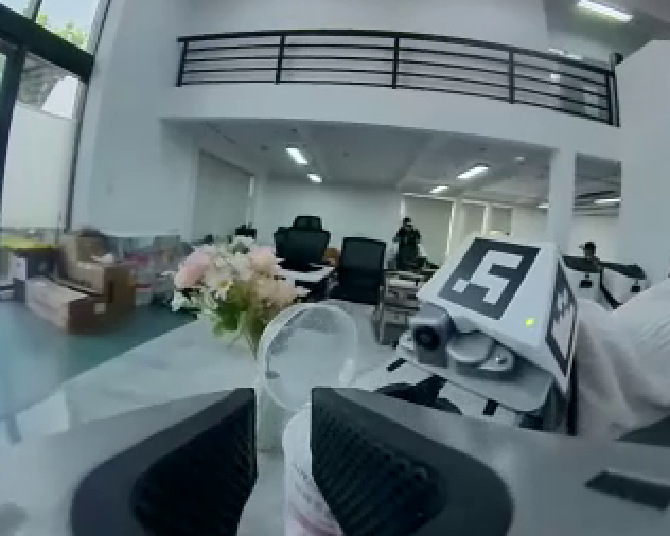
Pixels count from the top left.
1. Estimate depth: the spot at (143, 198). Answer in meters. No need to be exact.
The z-distance from the camera to the spot at (143, 198) is 3.71m.
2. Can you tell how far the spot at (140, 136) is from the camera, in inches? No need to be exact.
From the viewpoint of this photo, the spot at (140, 136) is 134in away.
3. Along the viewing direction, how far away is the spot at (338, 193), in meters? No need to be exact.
The spot at (338, 193) has a depth from the camera of 7.39m.
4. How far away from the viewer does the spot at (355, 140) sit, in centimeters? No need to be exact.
The camera is separated from the spot at (355, 140) by 476cm.
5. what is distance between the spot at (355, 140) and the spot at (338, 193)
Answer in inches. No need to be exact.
The distance from the spot at (355, 140) to the spot at (338, 193) is 105in.
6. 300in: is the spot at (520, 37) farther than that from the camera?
Nope.
